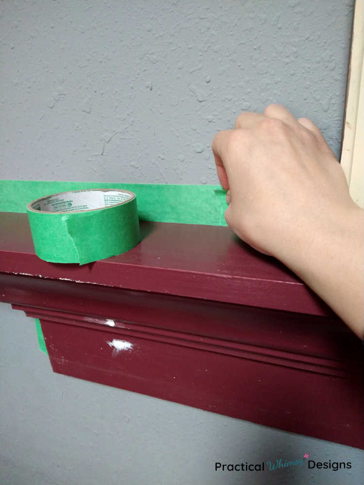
Between the spot at pixel (92, 200) and the roll of tape seen at (84, 224), the nearer to the camera turns out to be the roll of tape seen at (84, 224).
Measured from the camera, the tape cardboard core seen at (80, 201) sits behind the spot at pixel (269, 231) by 3.7 in.
Relative to the camera, the spot at pixel (188, 274) sits at a depth of 11.3 in.
In this image, the depth of the spot at pixel (39, 362) is roughly 18.0 in.
The real-world distance between the roll of tape seen at (84, 224) and the tape cardboard core seen at (80, 201) is approximately 2.9 in.
distance from the spot at pixel (39, 362) to the spot at pixel (92, 200) is roughly 8.2 in
